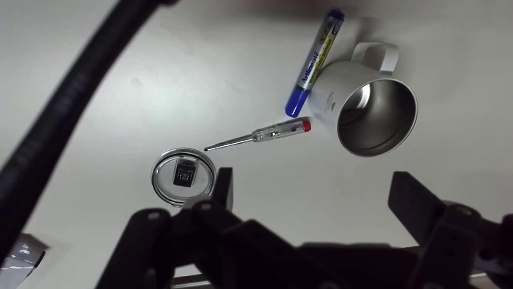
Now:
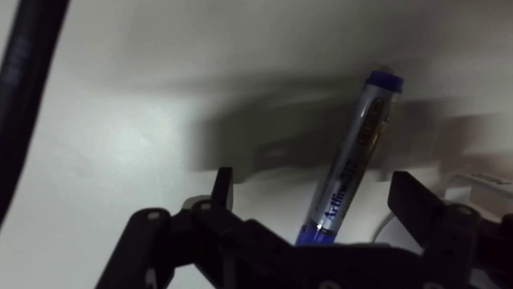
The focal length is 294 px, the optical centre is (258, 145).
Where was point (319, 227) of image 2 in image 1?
[302, 89]
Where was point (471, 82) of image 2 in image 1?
[379, 22]
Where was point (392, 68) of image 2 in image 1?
[343, 11]
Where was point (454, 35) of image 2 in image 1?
out of view
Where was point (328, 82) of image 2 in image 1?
[313, 16]
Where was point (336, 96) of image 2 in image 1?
[316, 23]
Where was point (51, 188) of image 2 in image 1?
[171, 60]
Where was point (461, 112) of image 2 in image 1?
[373, 37]
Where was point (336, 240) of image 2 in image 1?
[309, 102]
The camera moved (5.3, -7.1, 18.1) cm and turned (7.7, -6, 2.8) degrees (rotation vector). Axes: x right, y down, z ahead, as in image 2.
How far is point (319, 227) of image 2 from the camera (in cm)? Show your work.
Match in image 1: (302, 89)
Lens distortion: small
Corrected for the turn = (302, 89) rotated by (-7.7, 6, -2.8) degrees = (331, 126)
Parallax in y = 126 - 227 = -101 px
Pixels from centre = 126 - 145 = -19 px
Depth = (focal length * move down - pixels from centre * move ahead) / parallax = (294 * (-7.1) - (-19) * 18.1) / (-101) = (-2087.4 - (-343.9)) / (-101) = -1743.5 / (-101) = 17.3 cm
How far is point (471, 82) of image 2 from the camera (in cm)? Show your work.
Match in image 1: (379, 22)
Lens distortion: small
Corrected for the turn = (379, 22) rotated by (-7.7, 6, -2.8) degrees = (405, 55)
Parallax in x = 405 - 471 = -66 px
Pixels from centre = 405 - 258 = 147 px
Depth = (focal length * move right - pixels from centre * move ahead) / parallax = (294 * 5.3 - 147 * 18.1) / (-66) = (1558.2 - 2660.7) / (-66) = -1102.5 / (-66) = 16.7 cm
